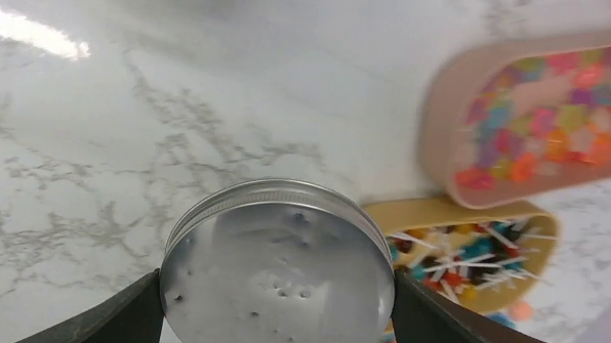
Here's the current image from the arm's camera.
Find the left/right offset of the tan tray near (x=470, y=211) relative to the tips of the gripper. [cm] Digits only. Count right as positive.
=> 13.8
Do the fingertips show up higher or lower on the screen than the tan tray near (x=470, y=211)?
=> lower
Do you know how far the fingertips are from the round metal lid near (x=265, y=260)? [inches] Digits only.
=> 0.7
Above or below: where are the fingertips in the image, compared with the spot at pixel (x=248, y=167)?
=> below
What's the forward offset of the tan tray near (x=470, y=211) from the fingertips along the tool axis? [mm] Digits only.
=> 116
